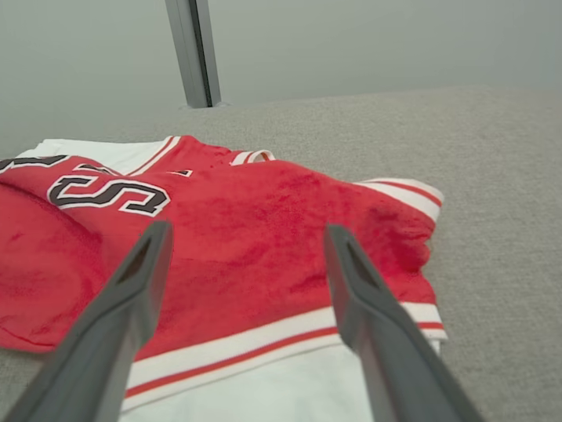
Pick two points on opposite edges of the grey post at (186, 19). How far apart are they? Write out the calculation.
Real size ≈ 6.6 cm
Opposite edges: (169, 23), (209, 15)
Apparent size = √((209 − 169)² + (23 − 15)²) = 41 px
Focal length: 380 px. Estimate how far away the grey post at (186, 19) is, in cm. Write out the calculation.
Depth = focal length × real size / apparent size = 380 × 6.6 / 41 = 61.2 cm
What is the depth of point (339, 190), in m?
0.19
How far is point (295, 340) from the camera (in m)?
0.17
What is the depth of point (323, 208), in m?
0.19
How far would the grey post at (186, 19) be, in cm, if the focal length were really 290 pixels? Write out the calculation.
Depth = focal length × real size / apparent size = 290 × 6.6 / 41 = 46.7 cm
